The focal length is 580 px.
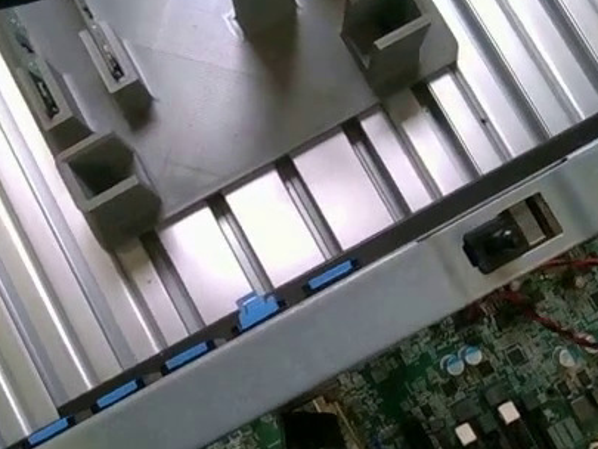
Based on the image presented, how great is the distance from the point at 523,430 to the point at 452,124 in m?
0.152

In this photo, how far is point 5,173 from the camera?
303mm

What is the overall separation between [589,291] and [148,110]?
23.0 centimetres

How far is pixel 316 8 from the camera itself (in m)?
0.309

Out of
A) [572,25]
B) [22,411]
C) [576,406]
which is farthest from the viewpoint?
[572,25]

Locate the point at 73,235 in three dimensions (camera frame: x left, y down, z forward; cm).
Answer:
(11.8, 0.6, 29.7)

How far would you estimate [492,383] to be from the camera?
262 millimetres

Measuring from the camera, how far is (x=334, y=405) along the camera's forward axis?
0.863 feet

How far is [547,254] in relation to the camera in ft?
0.405

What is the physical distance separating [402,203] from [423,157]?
0.026 m

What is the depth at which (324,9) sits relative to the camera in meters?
0.309

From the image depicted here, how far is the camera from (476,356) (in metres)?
0.259

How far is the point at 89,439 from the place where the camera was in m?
0.115

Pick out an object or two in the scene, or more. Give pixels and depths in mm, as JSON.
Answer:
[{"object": "grey case wall", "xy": [384, 302], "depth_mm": 120}, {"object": "green board", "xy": [561, 347], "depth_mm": 264}]

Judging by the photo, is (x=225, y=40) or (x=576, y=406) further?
(x=225, y=40)

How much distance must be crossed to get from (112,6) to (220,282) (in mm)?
156

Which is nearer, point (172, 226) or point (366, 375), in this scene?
point (366, 375)

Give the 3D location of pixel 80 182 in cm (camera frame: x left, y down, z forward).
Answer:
(9.9, -1.9, 26.1)
